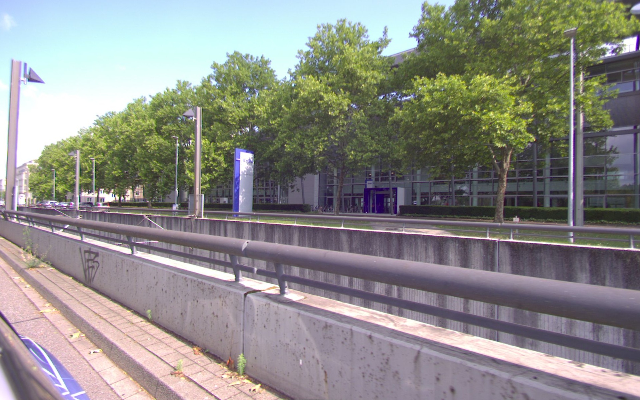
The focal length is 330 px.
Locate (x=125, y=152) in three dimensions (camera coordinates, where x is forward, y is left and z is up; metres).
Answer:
(53.03, 30.22, 7.22)

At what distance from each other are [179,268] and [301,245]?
9.86m

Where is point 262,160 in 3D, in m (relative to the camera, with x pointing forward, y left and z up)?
(29.62, 4.72, 3.31)

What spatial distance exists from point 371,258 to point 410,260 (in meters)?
1.36

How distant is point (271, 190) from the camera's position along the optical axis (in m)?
67.0

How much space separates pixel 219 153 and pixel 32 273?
2660cm

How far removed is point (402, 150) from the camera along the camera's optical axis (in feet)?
78.7

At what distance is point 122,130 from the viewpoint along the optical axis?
5441 centimetres

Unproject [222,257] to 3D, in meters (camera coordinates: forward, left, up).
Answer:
(16.51, 4.59, -2.82)

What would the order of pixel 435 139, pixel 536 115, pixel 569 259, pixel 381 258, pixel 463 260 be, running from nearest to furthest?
pixel 569 259, pixel 463 260, pixel 381 258, pixel 536 115, pixel 435 139

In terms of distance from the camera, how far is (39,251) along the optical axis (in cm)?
745

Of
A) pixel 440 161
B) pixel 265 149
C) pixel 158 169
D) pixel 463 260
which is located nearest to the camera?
pixel 463 260

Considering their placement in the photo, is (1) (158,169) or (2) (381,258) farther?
(1) (158,169)

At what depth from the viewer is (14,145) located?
38.8 feet

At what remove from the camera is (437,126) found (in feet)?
63.7

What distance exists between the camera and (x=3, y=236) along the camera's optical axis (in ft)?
39.1

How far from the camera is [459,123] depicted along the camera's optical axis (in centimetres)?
1698

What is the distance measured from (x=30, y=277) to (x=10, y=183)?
8228 millimetres

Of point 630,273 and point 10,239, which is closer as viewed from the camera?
point 630,273

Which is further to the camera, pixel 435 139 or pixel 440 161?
pixel 440 161

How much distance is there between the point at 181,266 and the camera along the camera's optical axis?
1915cm

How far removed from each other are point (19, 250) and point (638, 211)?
108 ft

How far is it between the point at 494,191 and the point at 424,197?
9780 millimetres
